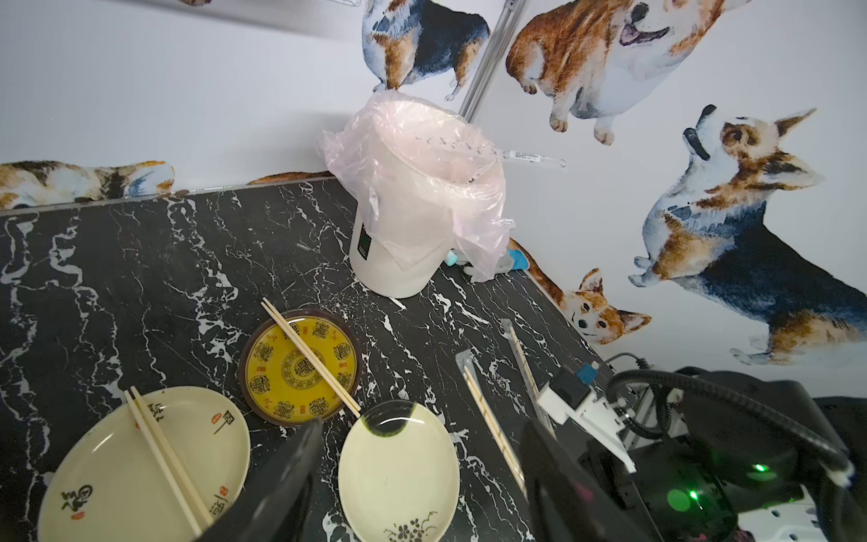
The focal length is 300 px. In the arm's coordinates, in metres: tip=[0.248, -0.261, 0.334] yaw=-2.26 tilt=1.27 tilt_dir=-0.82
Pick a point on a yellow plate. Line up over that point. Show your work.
Yellow plate: pixel (287, 392)
Spot straight below the gripper: (305, 537)
Error right in the image ~ -0.056 m
Error up in the image ~ 0.128 m
Image right, in the arm's axes = (cos(yaw), sin(yaw)) = (cos(-2.26), sin(-2.26)) = (-0.636, -0.772)
Image up, in the arm's axes = (-sin(yaw), cos(yaw)) = (0.772, -0.636)
Move = error right * image right + error up * image up = -0.056 * (-0.636, -0.772) + 0.128 * (0.772, -0.636) = (0.134, -0.038) m
Target = tip + move = (0.248, -0.261) + (0.134, -0.038) = (0.382, -0.299) m
Distance to move = sqrt(0.134**2 + (-0.038)**2) = 0.139 m
Lined up already (within 0.02 m)? 0.139 >= 0.02, so no
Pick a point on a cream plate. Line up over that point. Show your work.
Cream plate: pixel (398, 475)
Spot straight below the gripper: (305, 537)
Error right in the image ~ 0.093 m
Error up in the image ~ 0.056 m
Image right, in the arm's axes = (cos(yaw), sin(yaw)) = (cos(-2.26), sin(-2.26)) = (-0.636, -0.772)
Image up, in the arm's axes = (-sin(yaw), cos(yaw)) = (0.772, -0.636)
Move = error right * image right + error up * image up = 0.093 * (-0.636, -0.772) + 0.056 * (0.772, -0.636) = (-0.016, -0.107) m
Target = tip + move = (0.248, -0.261) + (-0.016, -0.107) = (0.232, -0.368) m
Distance to move = sqrt((-0.016)**2 + (-0.107)**2) = 0.108 m
Lined up already (within 0.02 m)? 0.108 >= 0.02, so no
